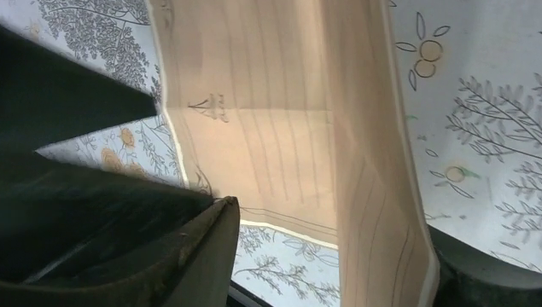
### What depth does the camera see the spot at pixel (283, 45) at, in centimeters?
19.8 centimeters

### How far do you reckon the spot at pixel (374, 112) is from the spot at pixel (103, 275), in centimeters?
13.7 centimeters

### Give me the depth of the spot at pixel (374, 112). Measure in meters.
0.175 meters

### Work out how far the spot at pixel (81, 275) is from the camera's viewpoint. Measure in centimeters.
7.8 centimeters

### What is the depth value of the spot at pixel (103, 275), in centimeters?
7.5 centimeters

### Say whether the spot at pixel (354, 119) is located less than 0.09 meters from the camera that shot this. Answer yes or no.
No

